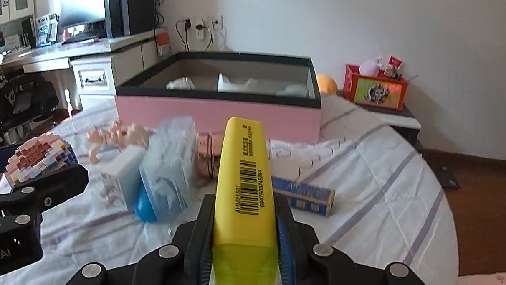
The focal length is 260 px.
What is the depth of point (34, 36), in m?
1.64
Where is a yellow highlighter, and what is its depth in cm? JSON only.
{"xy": [244, 222], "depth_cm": 9.4}
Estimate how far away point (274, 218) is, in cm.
10.0
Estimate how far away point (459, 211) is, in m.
1.06
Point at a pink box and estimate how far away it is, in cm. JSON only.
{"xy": [288, 115], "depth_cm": 30.1}
